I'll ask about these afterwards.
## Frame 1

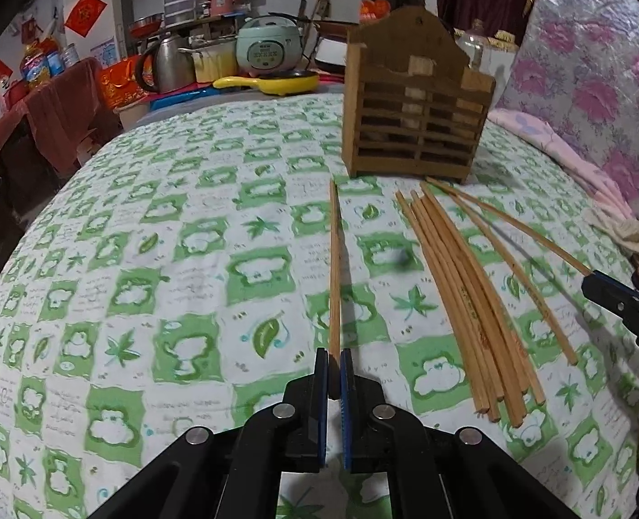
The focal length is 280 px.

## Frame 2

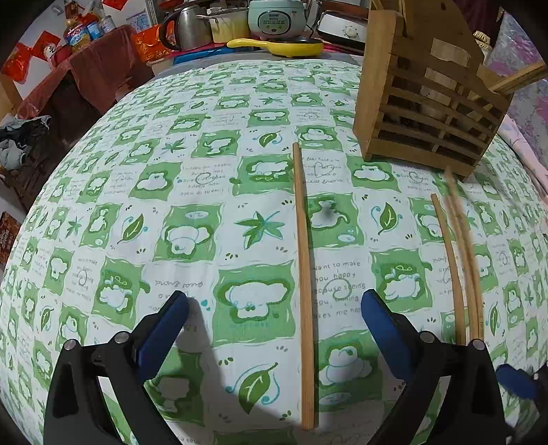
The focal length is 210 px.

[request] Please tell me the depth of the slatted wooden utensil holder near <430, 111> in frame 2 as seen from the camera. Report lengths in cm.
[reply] roughly 12.3 cm
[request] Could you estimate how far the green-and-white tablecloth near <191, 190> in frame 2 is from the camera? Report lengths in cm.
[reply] roughly 15.4 cm
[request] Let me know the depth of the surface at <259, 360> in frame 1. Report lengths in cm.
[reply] roughly 13.7 cm
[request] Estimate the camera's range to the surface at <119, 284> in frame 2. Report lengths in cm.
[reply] roughly 11.1 cm
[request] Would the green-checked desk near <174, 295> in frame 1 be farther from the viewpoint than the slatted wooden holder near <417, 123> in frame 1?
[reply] no
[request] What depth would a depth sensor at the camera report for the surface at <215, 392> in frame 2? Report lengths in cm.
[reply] roughly 8.0 cm
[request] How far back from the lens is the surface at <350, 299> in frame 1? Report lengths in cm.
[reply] roughly 16.8 cm
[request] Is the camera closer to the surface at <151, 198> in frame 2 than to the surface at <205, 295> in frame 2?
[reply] no
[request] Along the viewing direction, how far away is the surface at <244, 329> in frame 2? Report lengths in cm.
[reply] roughly 10.0 cm
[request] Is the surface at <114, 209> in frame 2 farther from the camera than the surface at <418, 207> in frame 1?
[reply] no
